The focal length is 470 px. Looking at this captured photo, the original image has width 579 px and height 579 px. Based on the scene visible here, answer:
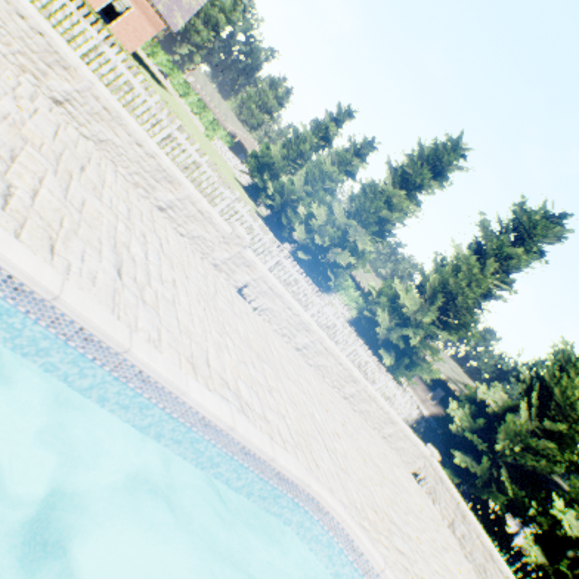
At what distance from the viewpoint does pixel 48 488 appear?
17.7ft

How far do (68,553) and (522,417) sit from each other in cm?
1538

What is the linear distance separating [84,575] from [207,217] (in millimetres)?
5966

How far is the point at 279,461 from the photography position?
20.4 feet

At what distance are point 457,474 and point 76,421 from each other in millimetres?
15423

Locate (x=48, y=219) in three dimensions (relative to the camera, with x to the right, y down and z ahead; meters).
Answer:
(-2.50, -0.76, 5.02)

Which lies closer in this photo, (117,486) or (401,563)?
(117,486)

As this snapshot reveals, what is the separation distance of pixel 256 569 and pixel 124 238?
5.01 m

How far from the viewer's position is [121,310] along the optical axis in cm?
515

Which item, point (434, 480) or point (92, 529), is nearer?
point (92, 529)

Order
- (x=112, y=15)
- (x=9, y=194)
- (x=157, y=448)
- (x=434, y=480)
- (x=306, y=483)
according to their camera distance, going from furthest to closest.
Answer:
(x=112, y=15), (x=434, y=480), (x=306, y=483), (x=157, y=448), (x=9, y=194)

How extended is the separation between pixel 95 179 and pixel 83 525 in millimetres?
4595

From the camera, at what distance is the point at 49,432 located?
501cm

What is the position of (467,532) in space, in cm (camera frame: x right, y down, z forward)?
(525, 698, 1435)

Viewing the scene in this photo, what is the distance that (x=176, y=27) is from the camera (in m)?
32.0

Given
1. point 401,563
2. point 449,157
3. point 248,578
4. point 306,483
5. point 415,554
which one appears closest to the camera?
point 306,483

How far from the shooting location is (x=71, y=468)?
5346mm

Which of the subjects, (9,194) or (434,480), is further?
(434,480)

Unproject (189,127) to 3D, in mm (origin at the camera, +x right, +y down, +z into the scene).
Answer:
(-7425, -12335, 34928)

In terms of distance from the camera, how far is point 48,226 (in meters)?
4.92

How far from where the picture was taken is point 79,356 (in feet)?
15.3

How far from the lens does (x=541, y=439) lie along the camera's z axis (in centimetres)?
1651

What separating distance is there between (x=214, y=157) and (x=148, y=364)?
35027mm
